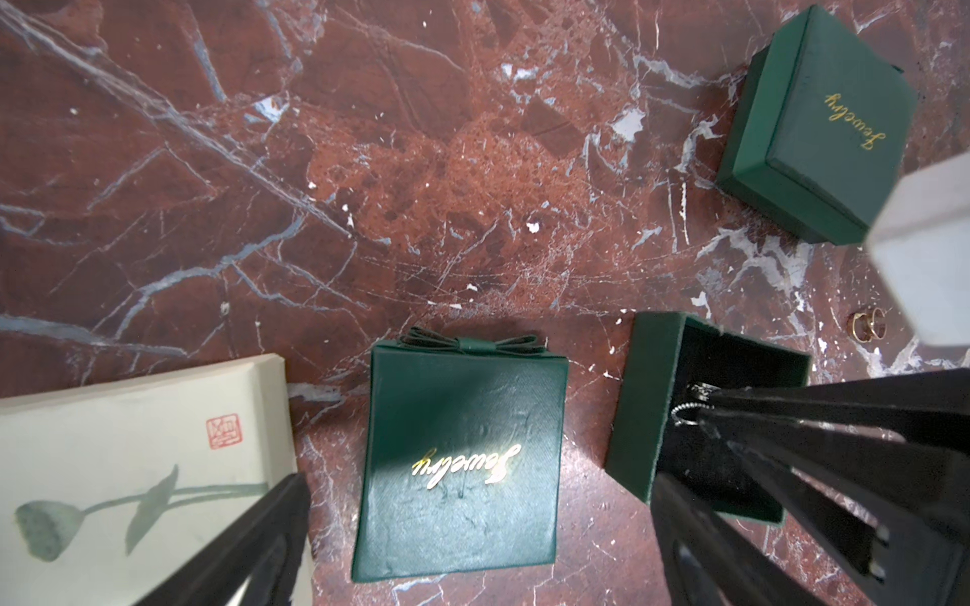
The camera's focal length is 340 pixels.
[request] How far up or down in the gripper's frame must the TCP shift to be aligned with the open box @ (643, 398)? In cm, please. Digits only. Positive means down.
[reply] +2.5
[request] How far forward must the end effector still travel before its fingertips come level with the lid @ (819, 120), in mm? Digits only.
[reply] 125
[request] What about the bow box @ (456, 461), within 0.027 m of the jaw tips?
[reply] no
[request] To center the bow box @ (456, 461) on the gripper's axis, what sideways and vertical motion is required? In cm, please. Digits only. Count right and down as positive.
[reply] [-1.0, +2.8]
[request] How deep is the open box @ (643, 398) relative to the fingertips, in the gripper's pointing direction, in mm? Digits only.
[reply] 64
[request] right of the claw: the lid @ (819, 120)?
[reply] yes
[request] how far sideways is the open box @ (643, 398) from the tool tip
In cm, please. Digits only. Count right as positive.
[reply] +7.8
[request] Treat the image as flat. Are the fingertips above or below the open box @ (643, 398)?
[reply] below
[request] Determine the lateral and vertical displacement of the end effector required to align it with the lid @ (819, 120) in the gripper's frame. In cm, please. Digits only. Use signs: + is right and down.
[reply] [+16.7, -8.7]
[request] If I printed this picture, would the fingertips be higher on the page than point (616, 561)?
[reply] yes
